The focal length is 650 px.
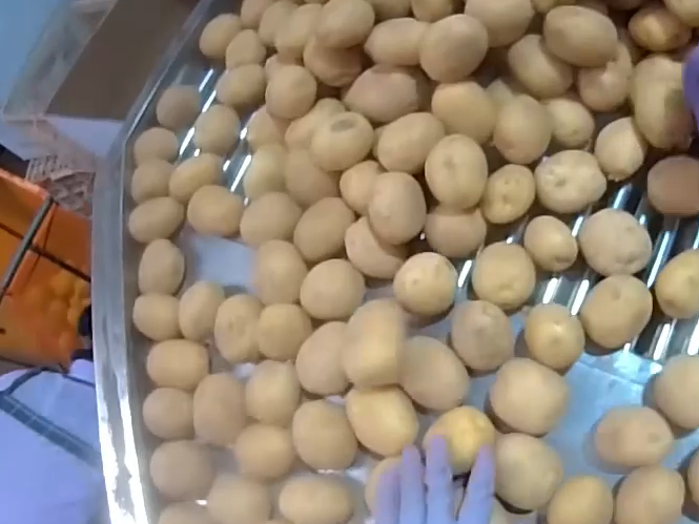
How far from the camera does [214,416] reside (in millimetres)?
628

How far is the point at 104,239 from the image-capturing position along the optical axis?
76.9 cm

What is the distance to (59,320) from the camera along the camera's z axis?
4.597 ft

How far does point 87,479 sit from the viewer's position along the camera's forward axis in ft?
2.46

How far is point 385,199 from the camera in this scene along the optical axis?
0.58 meters

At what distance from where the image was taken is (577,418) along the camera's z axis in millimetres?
532

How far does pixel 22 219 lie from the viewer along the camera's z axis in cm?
113.4

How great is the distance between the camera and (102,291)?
73.3cm
